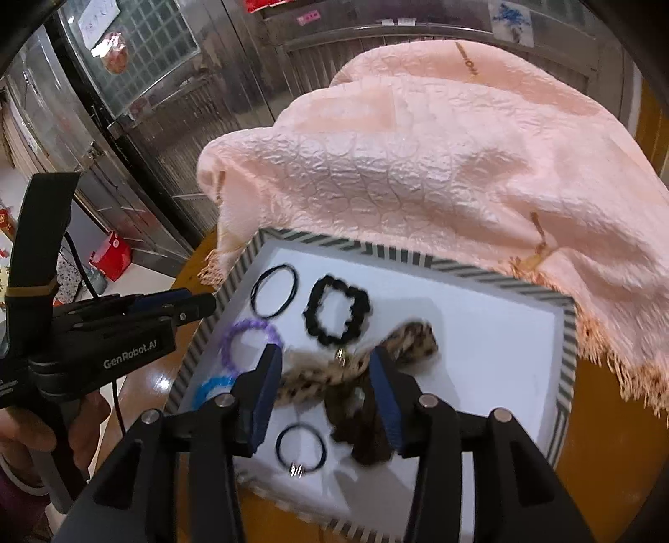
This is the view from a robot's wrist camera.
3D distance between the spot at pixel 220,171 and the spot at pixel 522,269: 34.4 cm.
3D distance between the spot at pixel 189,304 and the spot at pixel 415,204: 20.7 cm.
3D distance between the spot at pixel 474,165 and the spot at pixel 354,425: 23.3 cm.
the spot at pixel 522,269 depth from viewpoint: 20.3 cm.
